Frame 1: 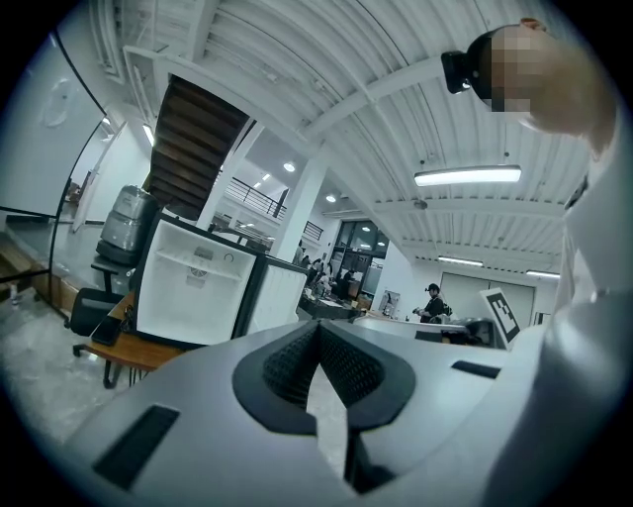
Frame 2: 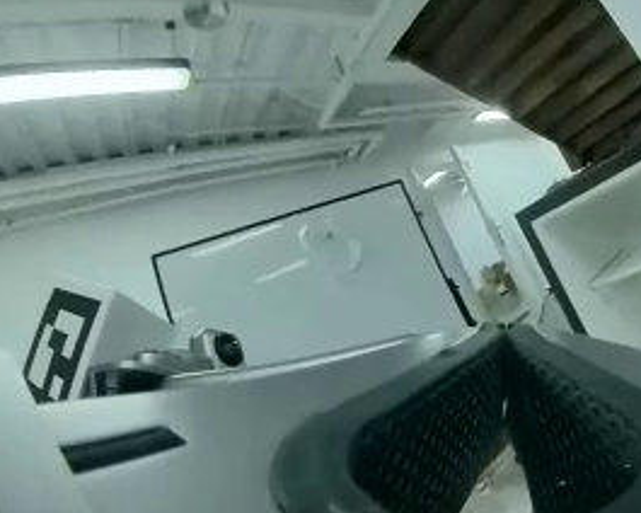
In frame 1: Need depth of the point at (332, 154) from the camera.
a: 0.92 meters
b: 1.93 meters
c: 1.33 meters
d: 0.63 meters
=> b
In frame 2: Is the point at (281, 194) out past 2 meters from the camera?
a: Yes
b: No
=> a
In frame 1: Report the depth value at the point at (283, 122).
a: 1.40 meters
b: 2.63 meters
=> a
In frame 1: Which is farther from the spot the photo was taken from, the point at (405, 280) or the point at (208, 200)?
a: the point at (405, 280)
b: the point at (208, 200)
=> a
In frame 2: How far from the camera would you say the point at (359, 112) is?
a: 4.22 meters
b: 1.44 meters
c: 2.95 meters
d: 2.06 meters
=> c
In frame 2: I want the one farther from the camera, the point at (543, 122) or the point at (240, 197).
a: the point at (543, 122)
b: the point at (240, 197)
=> b
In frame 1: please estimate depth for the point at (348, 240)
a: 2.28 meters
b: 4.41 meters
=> b
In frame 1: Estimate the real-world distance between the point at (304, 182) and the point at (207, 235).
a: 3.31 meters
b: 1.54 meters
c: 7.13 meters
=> b
